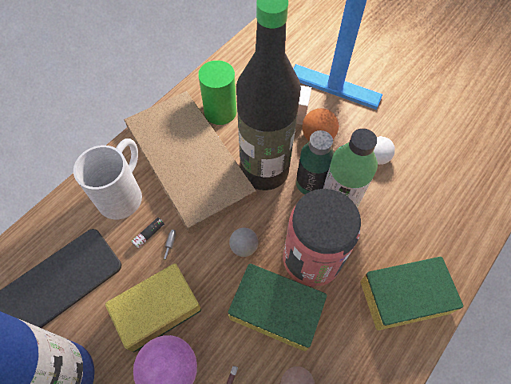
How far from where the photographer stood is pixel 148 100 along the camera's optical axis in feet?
5.197

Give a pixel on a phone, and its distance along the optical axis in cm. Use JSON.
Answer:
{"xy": [60, 280], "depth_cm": 57.0}

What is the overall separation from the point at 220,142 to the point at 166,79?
1079 mm

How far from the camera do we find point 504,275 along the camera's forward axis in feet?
4.195

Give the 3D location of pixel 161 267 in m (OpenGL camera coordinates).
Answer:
(-0.130, -0.104, -0.587)

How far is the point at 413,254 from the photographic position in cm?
59.8

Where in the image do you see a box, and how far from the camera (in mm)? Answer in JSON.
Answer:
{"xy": [190, 162], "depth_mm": 637}

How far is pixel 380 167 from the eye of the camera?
664 mm

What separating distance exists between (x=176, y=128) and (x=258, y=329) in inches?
12.92

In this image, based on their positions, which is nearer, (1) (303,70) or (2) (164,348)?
(2) (164,348)

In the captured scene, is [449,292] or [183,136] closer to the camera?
[449,292]

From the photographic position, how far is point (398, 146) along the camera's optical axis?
26.89 inches

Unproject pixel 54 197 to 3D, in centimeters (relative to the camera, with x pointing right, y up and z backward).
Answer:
(-30.1, -0.8, -63.7)

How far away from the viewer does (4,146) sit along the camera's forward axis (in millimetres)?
1484

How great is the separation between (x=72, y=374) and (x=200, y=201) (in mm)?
264

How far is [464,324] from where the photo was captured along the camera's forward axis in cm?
121.1

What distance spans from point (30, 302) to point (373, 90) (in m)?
0.620

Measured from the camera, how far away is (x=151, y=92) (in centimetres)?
160.2

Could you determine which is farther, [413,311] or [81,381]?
[413,311]
